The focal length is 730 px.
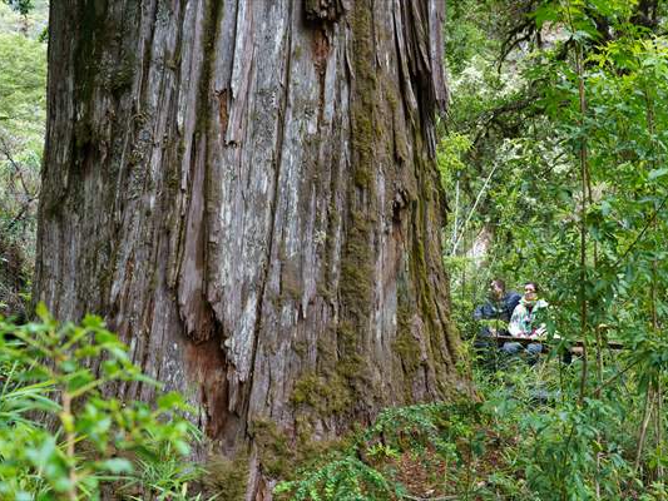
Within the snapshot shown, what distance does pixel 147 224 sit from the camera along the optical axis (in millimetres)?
3020

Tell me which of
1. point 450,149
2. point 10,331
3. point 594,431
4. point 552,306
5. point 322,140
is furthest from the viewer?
point 450,149

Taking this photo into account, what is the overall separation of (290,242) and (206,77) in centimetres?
77

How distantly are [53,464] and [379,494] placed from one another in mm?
2292

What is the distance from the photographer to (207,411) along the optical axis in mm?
2985

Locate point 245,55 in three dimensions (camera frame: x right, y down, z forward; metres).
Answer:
(-0.37, -0.82, 3.10)

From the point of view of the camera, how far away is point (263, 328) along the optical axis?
3.07m

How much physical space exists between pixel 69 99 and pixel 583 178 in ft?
7.61

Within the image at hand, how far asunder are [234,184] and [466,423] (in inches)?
57.9

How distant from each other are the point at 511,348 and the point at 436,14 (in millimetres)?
3116

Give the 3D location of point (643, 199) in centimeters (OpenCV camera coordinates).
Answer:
(106, -17, 250)

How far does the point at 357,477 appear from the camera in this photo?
2.83 metres

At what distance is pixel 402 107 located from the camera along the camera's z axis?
365cm

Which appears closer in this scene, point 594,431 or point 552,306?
point 594,431

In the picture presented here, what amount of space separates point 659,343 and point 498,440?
140 centimetres

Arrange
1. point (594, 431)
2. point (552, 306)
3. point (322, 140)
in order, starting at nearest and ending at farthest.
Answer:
point (594, 431) → point (552, 306) → point (322, 140)

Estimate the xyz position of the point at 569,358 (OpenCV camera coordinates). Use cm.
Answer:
(204, 94, 628)

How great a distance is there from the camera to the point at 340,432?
3229mm

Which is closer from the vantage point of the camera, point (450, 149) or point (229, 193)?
point (229, 193)

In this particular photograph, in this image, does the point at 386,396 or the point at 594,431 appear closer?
the point at 594,431

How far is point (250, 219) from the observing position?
3.05m

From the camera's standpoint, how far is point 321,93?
3.27m

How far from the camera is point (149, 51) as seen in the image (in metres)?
3.11
